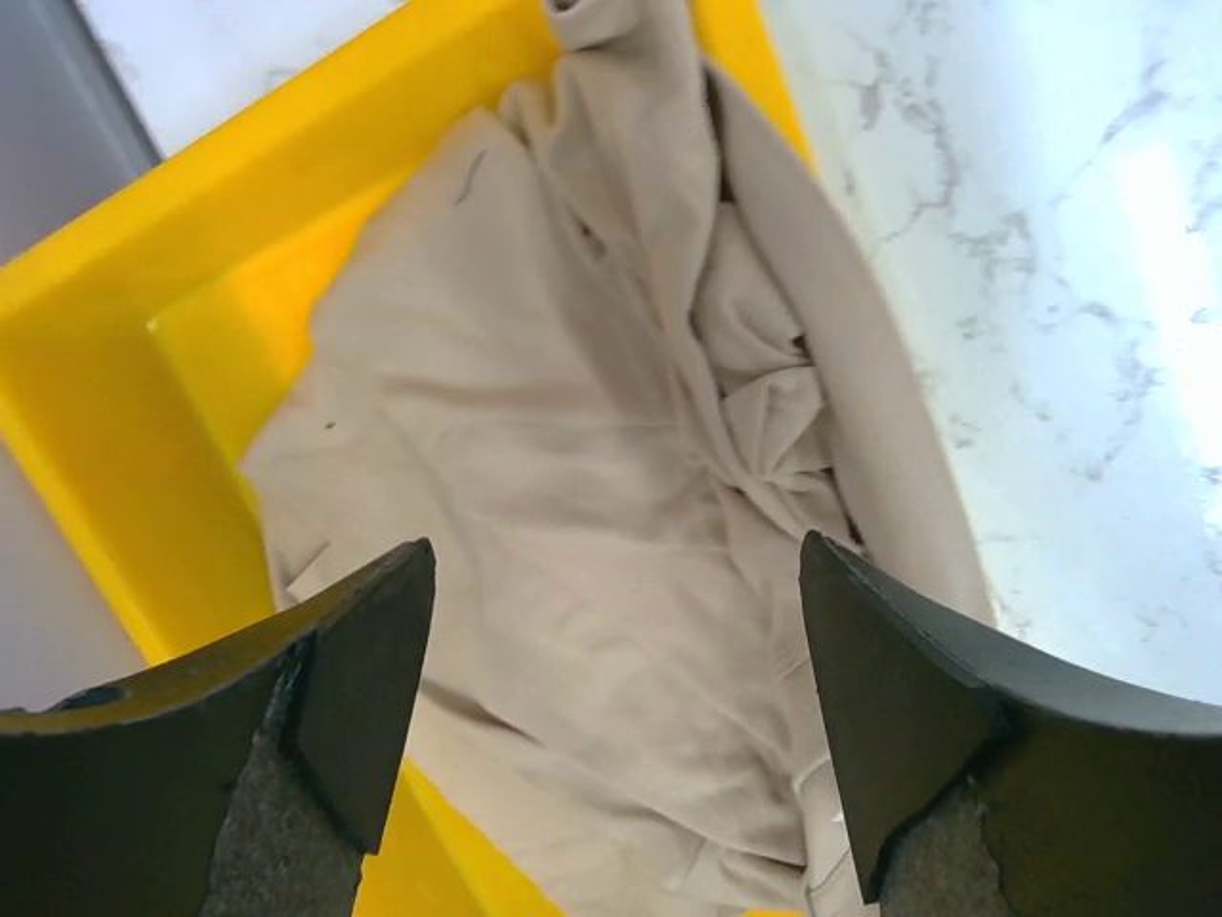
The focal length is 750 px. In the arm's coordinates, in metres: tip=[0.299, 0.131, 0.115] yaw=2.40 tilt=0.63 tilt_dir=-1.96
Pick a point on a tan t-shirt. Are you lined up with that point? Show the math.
Tan t-shirt: pixel (556, 497)
Going straight down, the gripper lands at: (688, 439)
Gap right in the picture ≈ -0.043 m
Gap up in the picture ≈ -0.022 m
Picture right, in the arm's axes = (cos(yaw), sin(yaw)) = (cos(2.40), sin(2.40)) = (-0.737, 0.675)
Picture up, in the arm's axes = (-sin(yaw), cos(yaw)) = (-0.675, -0.737)
Move = gap right × picture right + gap up × picture up = -0.043 × (-0.737, 0.675) + (-0.022) × (-0.675, -0.737) = (0.047, -0.013) m
New position = tip + move = (0.299, 0.131) + (0.047, -0.013) = (0.346, 0.118) m
Distance to move = √(0.047² + (-0.013)²) = 0.049 m
Lined up (within 0.02 m)? 0.049 ≥ 0.02, so no
